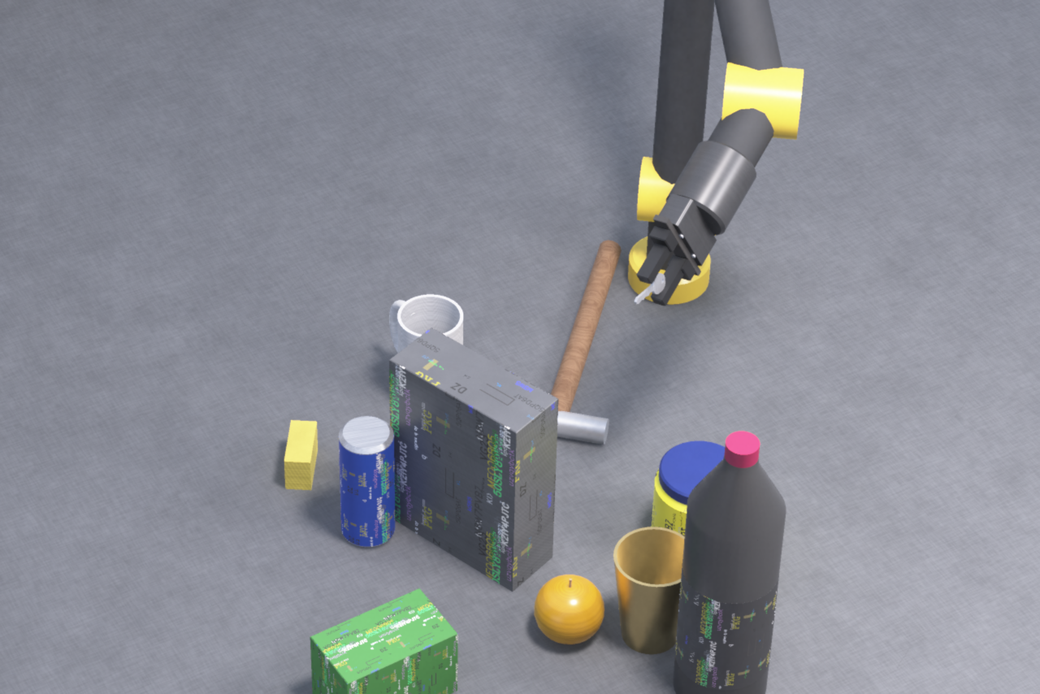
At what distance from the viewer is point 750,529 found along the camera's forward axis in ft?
8.367

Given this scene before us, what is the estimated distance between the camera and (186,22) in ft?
11.564

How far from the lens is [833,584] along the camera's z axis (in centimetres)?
283.8

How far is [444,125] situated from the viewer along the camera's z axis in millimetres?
3380

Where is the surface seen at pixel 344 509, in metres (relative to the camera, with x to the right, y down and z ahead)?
(-0.172, 0.158, 2.841)

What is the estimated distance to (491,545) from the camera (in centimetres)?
280.4

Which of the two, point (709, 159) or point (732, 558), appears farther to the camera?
point (709, 159)

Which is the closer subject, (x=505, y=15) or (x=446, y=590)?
(x=446, y=590)

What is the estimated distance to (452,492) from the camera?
9.187 ft

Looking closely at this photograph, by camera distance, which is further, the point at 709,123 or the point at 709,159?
the point at 709,123

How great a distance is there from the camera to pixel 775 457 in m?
2.971

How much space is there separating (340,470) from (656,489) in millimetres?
307

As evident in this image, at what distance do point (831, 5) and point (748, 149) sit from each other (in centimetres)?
86.7

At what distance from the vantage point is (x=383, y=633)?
8.762ft

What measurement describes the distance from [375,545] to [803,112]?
86.7 centimetres

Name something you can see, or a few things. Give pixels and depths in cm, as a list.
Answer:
- key (654, 288): 272.9 cm
- block (301, 455): 290.5 cm

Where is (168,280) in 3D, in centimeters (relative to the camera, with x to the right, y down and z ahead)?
(-38.2, -7.2, 316.2)

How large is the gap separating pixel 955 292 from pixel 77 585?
101.3 cm
